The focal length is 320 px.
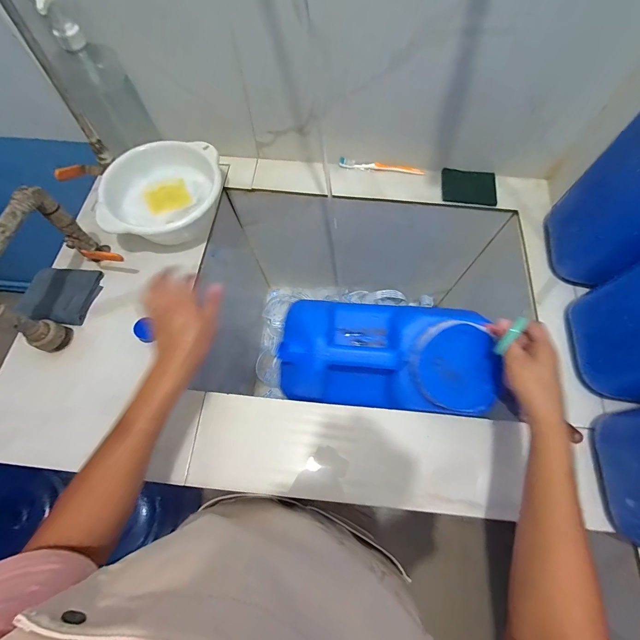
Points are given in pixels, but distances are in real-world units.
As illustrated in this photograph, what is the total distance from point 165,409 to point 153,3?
97.7cm

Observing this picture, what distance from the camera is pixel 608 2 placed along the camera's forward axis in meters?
0.41

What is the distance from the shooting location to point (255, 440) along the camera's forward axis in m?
0.47

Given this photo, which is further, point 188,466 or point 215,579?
point 188,466

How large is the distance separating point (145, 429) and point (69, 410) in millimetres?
285

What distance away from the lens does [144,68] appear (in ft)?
2.68

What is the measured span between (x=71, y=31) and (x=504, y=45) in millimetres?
632

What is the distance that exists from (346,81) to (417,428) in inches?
23.06

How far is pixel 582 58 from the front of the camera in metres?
0.47

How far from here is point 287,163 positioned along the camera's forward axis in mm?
683

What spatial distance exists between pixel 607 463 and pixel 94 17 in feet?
3.96

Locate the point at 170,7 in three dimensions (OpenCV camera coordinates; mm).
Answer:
(-380, -793, 816)

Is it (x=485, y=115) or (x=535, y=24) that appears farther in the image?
(x=485, y=115)

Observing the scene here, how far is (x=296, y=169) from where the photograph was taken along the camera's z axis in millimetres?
678

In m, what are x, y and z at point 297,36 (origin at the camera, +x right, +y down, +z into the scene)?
(-0.035, -0.435, 0.493)

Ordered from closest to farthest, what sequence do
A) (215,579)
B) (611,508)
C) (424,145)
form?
(215,579) < (611,508) < (424,145)

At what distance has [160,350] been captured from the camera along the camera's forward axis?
392 millimetres

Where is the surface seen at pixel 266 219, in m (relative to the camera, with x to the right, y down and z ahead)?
(-0.131, -0.244, 0.784)

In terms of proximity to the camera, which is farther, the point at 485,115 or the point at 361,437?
the point at 485,115

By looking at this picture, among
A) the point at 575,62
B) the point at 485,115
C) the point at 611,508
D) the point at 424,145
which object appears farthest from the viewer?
the point at 424,145

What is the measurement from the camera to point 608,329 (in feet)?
1.43

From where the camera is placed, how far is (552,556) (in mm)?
294
